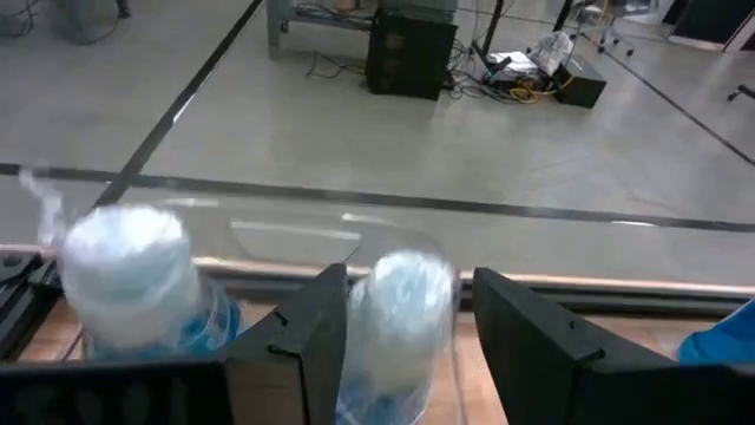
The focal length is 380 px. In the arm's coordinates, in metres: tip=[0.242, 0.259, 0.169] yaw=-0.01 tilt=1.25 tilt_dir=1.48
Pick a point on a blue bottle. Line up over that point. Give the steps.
Blue bottle: pixel (399, 309)
Going straight down, the gripper lands at: (416, 283)
Gap right in the picture ≈ -0.005 m
Gap up in the picture ≈ -0.008 m
Picture right, in the arm's axes = (cos(yaw), sin(yaw)) = (cos(-0.01), sin(-0.01)) = (1.000, -0.010)
Picture up, in the arm's axes = (-sin(yaw), cos(yaw)) = (0.010, 1.000)
Move = gap right × picture right + gap up × picture up = -0.005 × (1.000, -0.010) + (-0.008) × (0.010, 1.000) = (-0.005, -0.008) m
Goal = tip + move = (0.242, 0.259) + (-0.005, -0.008) = (0.237, 0.251) m
Length of the move = √((-0.005)² + (-0.008)²) = 0.009 m
Already lined up (within 0.02 m)? 0.009 < 0.02, so yes
